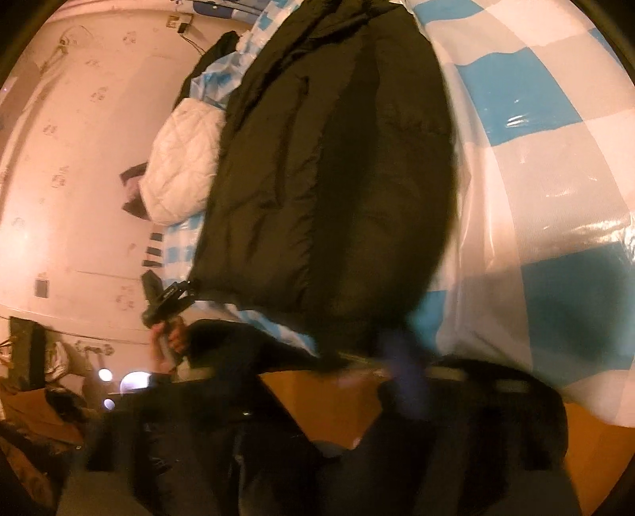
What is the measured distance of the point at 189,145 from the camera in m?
0.599

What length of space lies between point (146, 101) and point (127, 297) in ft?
3.374

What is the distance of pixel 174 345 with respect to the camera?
1.314 feet

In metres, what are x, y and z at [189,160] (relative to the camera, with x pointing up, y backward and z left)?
(0.311, -0.601, 0.379)

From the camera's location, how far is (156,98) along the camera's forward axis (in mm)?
870

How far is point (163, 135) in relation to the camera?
600 millimetres

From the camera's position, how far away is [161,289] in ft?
1.367

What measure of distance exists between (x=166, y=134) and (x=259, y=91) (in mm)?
471

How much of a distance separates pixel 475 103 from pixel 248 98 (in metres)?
0.448

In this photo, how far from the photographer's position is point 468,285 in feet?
0.292

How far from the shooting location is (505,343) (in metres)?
0.072

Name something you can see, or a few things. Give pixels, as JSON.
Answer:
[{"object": "dark puffer jacket", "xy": [337, 158]}, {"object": "blue-and-white checked sheet", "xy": [535, 158]}, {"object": "pale wall", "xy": [79, 158]}]

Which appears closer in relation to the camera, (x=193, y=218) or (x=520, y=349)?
(x=520, y=349)

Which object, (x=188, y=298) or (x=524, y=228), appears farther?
(x=188, y=298)

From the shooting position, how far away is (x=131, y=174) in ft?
2.613

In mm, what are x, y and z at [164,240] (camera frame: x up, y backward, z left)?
(96, -795, 583)

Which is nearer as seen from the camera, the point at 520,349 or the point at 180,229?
the point at 520,349

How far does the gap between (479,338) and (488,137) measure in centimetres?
9.0
